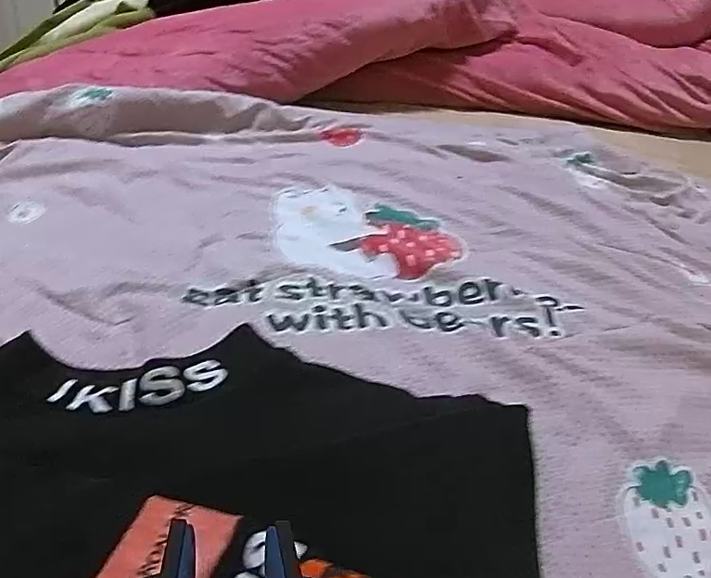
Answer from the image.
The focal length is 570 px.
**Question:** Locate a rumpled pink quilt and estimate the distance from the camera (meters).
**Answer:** (513, 40), 0.902 meters

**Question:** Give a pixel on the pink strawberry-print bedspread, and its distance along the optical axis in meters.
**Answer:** (698, 383), 0.298 meters

